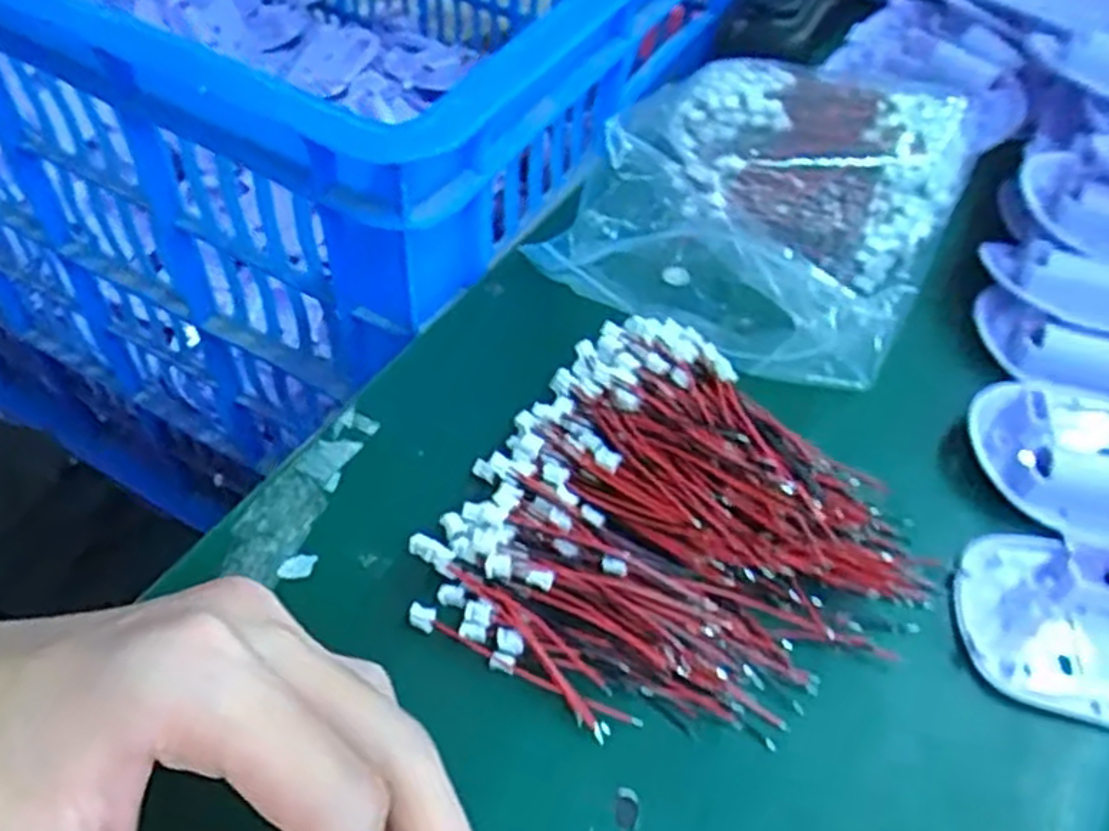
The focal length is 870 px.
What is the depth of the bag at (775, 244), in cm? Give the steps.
Edges: (612, 119), (927, 271)
Real span: about 13.7 cm
Span in the image = sqrt((927 - 612)^2 + (271 - 119)^2) = 350 px
Depth = focal length * real span / span in the image = 870 * 13.7 / 350 = 34.1 cm
